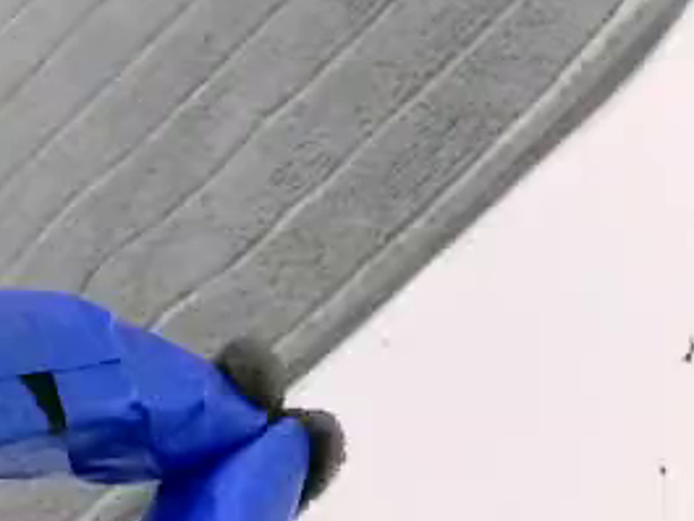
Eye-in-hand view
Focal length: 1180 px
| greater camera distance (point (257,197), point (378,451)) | Point (257,197) |
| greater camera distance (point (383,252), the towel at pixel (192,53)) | The towel at pixel (192,53) |
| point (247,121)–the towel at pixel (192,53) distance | 1.2 inches |
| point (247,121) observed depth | 10.6 inches |
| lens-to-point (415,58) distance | 9.9 inches |
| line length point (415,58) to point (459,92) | 0.6 inches |
